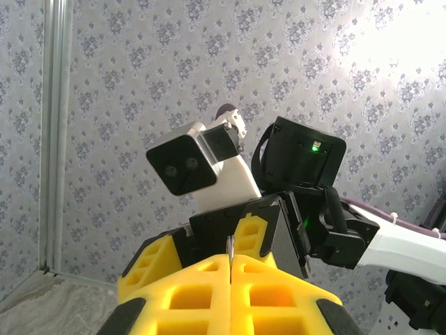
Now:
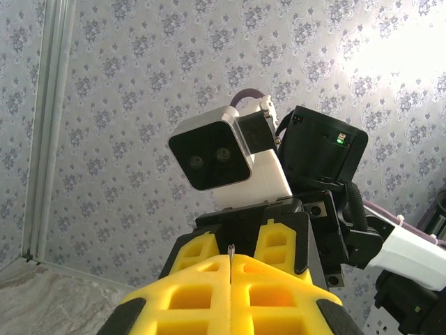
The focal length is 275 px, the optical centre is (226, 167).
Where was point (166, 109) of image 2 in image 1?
[167, 117]
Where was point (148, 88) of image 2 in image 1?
[148, 98]
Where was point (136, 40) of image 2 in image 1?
[133, 52]
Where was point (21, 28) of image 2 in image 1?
[22, 51]
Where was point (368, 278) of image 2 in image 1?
[381, 271]
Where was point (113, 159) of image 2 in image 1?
[120, 169]
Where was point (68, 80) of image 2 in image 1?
[71, 96]
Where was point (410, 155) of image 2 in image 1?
[415, 146]
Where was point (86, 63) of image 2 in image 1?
[87, 78]
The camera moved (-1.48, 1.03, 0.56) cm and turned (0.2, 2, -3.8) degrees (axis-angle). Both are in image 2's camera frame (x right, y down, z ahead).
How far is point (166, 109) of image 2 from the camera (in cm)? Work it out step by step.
In image 1: (167, 117)
Lens distortion: small
Without the rotation = (167, 117) rotated by (-0.2, -2, 3.8) degrees = (160, 113)
Parallax in x = 160 - 166 = -6 px, too small to triangulate
Estimated depth: about 67.0 cm
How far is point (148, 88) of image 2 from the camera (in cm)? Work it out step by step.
In image 1: (148, 98)
Lens distortion: small
Without the rotation = (148, 98) rotated by (-0.2, -2, 3.8) degrees = (142, 93)
Parallax in x = 142 - 148 = -6 px, too small to triangulate
Estimated depth: about 65.8 cm
